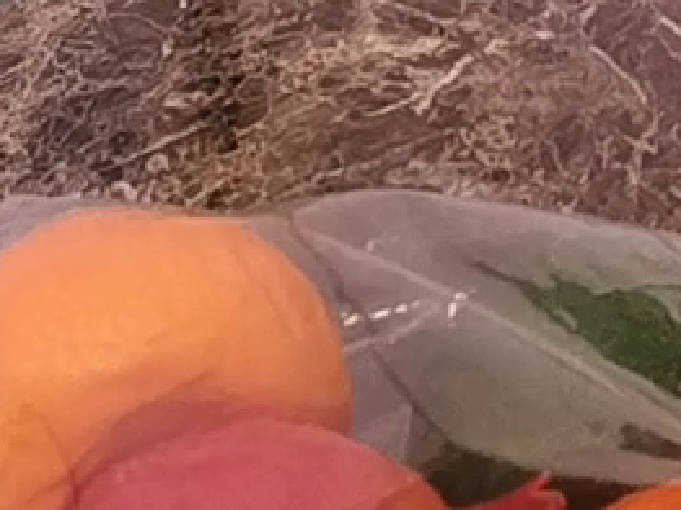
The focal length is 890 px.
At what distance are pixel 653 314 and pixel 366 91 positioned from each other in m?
0.134

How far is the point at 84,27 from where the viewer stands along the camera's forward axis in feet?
1.134

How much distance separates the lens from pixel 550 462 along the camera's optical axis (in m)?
0.202

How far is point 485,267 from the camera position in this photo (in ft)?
0.809

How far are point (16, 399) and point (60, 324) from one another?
15 mm

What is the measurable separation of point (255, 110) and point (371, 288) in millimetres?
95

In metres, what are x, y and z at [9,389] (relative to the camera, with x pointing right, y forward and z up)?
(-0.054, 0.139, -0.022)

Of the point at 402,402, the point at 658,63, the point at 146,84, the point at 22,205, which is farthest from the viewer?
the point at 658,63

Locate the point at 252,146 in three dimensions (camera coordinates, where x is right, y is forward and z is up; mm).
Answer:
(-29, 289, 36)

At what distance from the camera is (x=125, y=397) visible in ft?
0.466

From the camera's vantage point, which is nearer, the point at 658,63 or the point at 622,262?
the point at 622,262

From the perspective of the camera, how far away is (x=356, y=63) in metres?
0.330

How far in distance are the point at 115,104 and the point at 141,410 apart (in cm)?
18.6

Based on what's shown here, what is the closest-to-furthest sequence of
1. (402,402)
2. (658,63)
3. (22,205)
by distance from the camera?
1. (402,402)
2. (22,205)
3. (658,63)

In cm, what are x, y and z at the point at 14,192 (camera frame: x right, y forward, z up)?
(-10.3, 26.7, 2.0)

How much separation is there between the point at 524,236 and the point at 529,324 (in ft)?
0.117

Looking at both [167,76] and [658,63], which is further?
[658,63]

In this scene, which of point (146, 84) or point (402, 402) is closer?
point (402, 402)

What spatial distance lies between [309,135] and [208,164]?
3.6 centimetres

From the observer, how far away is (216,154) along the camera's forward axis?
0.285 metres

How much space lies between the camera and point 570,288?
0.790ft

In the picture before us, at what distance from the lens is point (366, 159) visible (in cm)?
28.7

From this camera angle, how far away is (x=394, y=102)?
311mm
